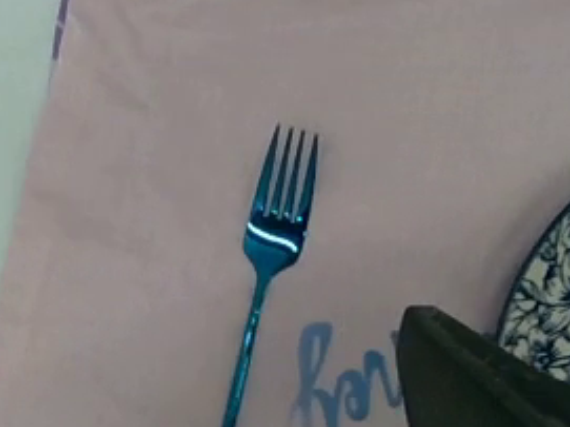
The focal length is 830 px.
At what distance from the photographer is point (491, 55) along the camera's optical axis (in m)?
0.337

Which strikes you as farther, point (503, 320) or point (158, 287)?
point (158, 287)

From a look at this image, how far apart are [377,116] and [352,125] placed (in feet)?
0.035

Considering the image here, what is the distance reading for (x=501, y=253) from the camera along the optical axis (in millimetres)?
327

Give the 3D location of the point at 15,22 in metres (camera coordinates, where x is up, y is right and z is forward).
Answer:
(0.084, -0.118, 0.352)

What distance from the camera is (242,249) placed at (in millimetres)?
332

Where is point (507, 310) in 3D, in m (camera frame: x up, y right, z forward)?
(-0.035, 0.081, 0.306)

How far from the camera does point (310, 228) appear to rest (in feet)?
1.088

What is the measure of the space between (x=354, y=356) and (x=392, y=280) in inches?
1.31

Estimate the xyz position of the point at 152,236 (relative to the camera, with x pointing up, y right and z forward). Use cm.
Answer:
(-1.0, -5.5, 33.5)

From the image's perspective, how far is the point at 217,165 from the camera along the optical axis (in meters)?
0.337

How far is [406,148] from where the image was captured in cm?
33.4

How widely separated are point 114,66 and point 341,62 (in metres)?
0.095

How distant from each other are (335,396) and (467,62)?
0.143 metres

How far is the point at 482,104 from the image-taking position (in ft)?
1.098

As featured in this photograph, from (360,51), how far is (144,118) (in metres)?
0.093

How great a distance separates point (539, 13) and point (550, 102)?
0.036 m

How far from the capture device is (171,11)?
347 millimetres

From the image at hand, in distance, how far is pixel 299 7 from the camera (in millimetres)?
344

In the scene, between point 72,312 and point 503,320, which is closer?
point 503,320
